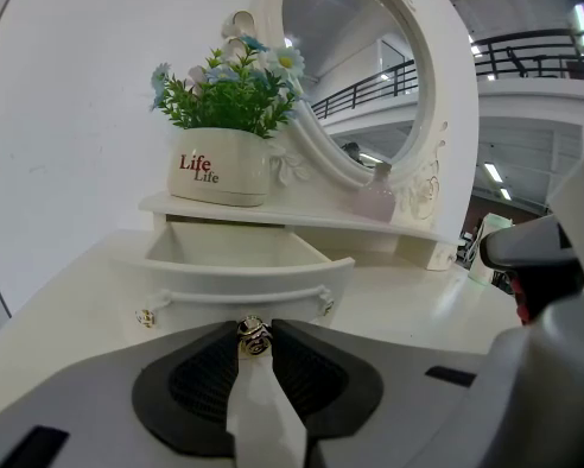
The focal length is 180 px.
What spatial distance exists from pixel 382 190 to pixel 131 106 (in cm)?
47.0

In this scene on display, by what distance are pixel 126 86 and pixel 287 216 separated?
364 mm

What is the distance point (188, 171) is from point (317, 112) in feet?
0.88

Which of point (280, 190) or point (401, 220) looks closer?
point (280, 190)

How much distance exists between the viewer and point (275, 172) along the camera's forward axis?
29.6 cm

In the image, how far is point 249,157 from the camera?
168mm

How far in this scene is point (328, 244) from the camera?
1.218ft

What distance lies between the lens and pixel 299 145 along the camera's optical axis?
0.29 metres

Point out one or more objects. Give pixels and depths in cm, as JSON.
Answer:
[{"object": "small metal knob", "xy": [254, 339], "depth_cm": 9.5}]

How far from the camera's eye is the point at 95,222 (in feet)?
0.72

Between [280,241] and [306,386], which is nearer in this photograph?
[306,386]

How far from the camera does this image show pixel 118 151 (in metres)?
0.21

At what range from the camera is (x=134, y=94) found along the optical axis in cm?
18.7

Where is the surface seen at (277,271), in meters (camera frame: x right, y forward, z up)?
(-0.008, 0.103, -0.022)

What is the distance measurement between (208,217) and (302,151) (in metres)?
0.22

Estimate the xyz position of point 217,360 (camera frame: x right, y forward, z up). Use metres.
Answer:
(-0.034, 0.071, -0.062)

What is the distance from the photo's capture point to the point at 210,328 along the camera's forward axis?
0.285ft

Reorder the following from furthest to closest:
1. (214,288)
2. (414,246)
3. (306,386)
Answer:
(414,246) → (214,288) → (306,386)
